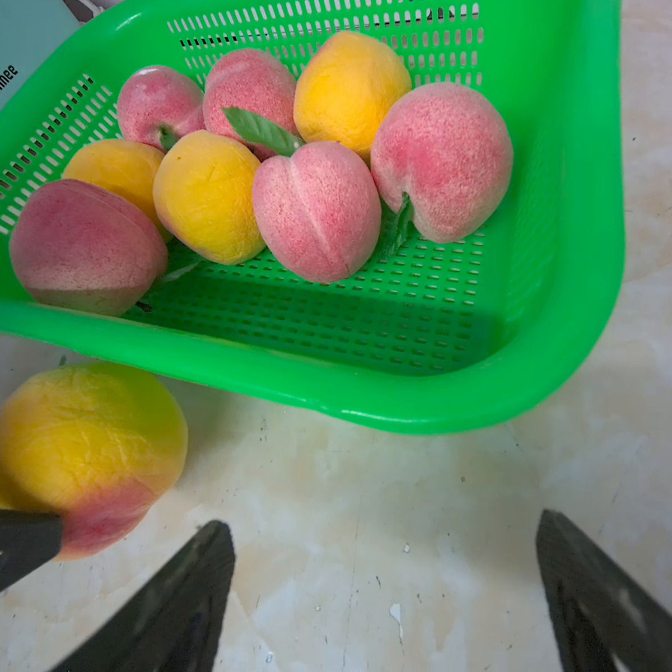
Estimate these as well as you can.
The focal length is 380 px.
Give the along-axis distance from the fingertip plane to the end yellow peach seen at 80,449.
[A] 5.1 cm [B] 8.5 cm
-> A
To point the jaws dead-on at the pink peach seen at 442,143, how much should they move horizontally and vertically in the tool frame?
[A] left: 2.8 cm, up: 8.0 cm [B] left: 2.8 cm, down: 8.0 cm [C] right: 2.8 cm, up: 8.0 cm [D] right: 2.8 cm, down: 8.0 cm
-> C
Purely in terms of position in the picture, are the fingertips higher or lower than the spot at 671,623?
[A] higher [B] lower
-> A
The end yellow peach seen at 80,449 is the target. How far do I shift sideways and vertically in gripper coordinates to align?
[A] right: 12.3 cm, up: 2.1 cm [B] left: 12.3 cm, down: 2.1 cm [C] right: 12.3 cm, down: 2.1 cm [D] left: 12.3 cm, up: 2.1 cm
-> B
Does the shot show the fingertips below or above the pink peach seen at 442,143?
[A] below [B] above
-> A
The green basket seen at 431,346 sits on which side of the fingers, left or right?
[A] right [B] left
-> A
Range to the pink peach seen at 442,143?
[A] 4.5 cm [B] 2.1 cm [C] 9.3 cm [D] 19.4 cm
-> D
